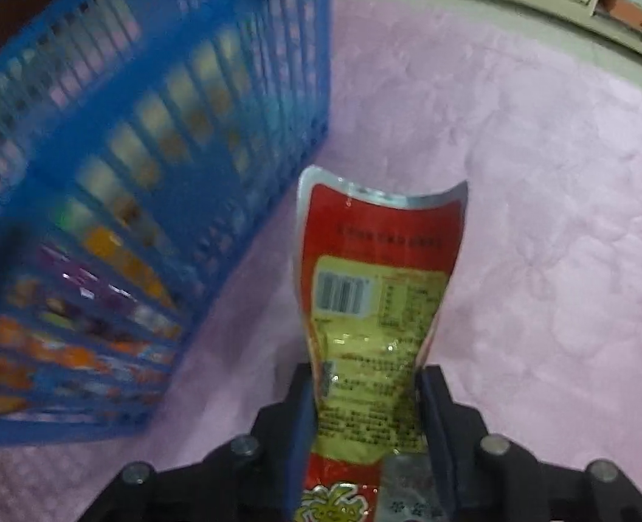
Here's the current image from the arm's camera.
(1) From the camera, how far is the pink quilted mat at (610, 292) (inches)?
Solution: 5.6
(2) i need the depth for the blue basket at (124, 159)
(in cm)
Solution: 8.1
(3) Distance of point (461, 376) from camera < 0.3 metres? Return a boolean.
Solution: True
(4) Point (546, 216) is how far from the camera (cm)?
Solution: 16.6
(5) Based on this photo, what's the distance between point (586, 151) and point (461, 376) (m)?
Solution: 0.164
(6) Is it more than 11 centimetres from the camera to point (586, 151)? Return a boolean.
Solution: True
